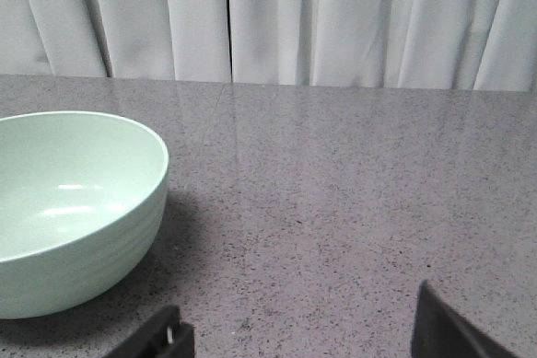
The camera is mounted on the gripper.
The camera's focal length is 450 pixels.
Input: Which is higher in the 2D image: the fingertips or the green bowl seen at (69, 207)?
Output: The green bowl seen at (69, 207) is higher in the 2D image.
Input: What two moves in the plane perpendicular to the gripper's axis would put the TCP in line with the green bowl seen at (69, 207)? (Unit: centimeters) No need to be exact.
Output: It's 21 centimeters left and 7 centimeters down.
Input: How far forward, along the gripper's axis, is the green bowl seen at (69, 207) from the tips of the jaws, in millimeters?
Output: That'd be 295 millimeters.
